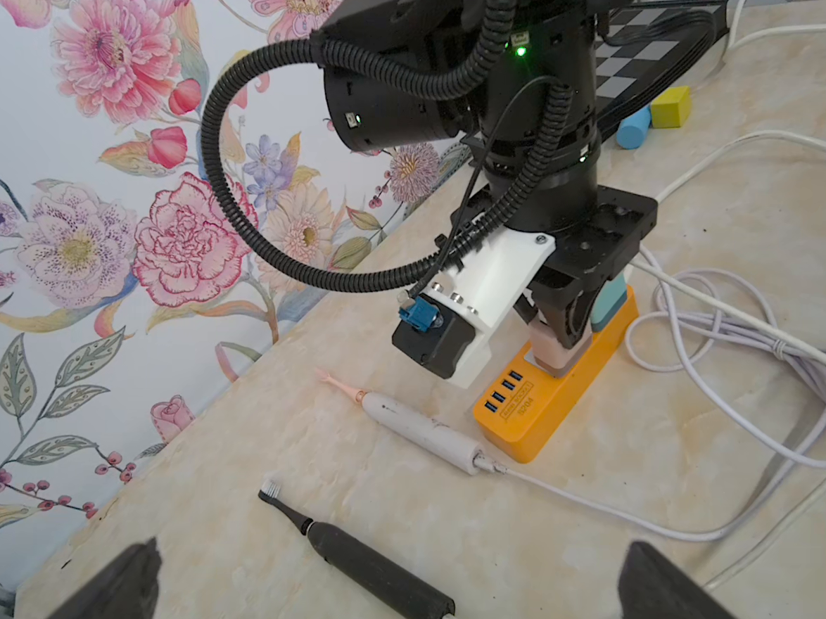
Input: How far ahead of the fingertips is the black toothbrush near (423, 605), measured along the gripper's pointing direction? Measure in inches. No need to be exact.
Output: ~5 in
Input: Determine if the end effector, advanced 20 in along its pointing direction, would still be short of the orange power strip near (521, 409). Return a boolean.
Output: false
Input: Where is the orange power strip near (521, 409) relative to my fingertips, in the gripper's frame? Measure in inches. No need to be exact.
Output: right by 4 in, down by 5 in, forward by 9 in
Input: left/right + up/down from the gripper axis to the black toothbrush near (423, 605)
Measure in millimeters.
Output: right by 21 mm, down by 213 mm
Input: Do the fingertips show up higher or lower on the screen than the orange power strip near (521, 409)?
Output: lower
